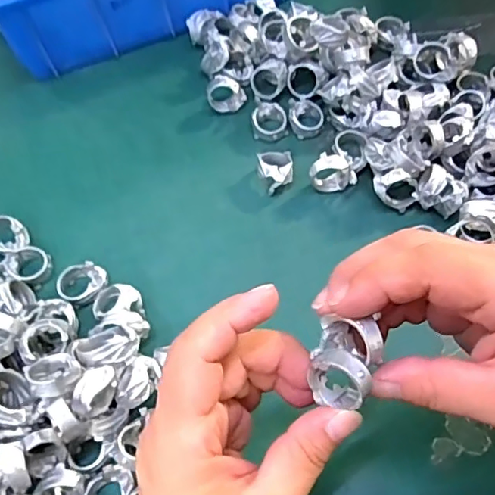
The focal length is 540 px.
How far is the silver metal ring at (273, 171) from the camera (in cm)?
36.4
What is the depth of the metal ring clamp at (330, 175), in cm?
36.0
